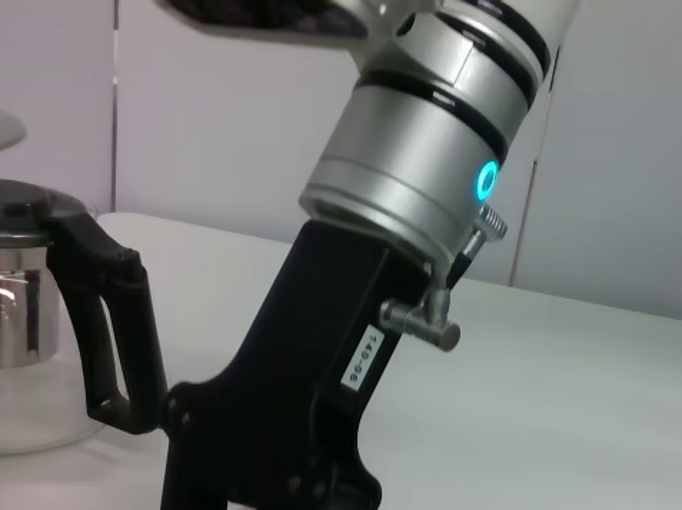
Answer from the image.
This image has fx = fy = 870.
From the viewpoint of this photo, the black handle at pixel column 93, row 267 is 40.4 cm away.
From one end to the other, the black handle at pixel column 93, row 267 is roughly 10.9 cm.
